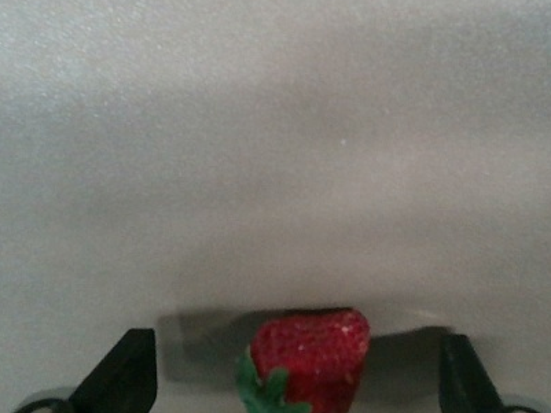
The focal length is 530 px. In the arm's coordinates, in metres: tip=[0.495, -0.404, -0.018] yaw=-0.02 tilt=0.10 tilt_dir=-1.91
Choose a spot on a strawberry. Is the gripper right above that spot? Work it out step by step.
Strawberry: at (301, 367)
Going straight down, the gripper lands at: (297, 367)
Gap right in the picture: about 0.004 m
Gap up in the picture: about 0.019 m
Picture right, in the arm's axes = (cos(yaw), sin(yaw)) = (cos(-0.02), sin(-0.02)) = (1.000, -0.020)
Picture up, in the arm's axes = (-sin(yaw), cos(yaw)) = (0.020, 1.000)
Move = gap right * picture right + gap up * picture up = 0.004 * (1.000, -0.020) + 0.019 * (0.020, 1.000) = (0.004, 0.019) m
Goal = tip + move = (0.495, -0.404) + (0.004, 0.019) = (0.499, -0.385) m
Length of the move = sqrt(0.004^2 + 0.019^2) = 0.019 m
Lined up (within 0.02 m)? 0.019 < 0.02, so yes
